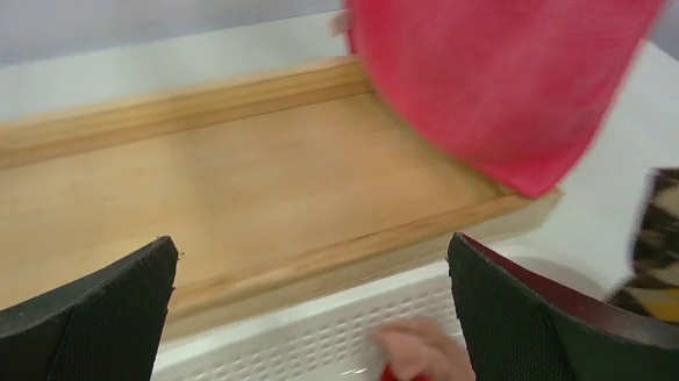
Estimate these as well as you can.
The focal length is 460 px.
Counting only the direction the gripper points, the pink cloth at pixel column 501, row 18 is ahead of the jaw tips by 8.7 in.
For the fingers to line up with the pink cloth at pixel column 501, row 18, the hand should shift 5.4 in right.
